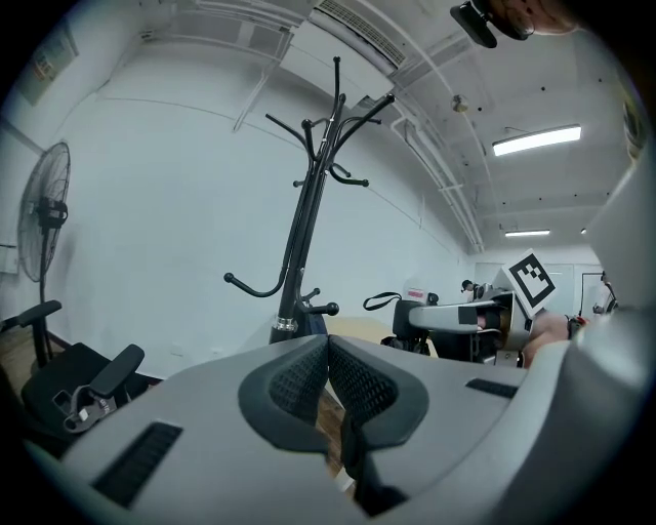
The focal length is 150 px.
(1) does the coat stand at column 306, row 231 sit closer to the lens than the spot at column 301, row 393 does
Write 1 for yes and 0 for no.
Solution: 0
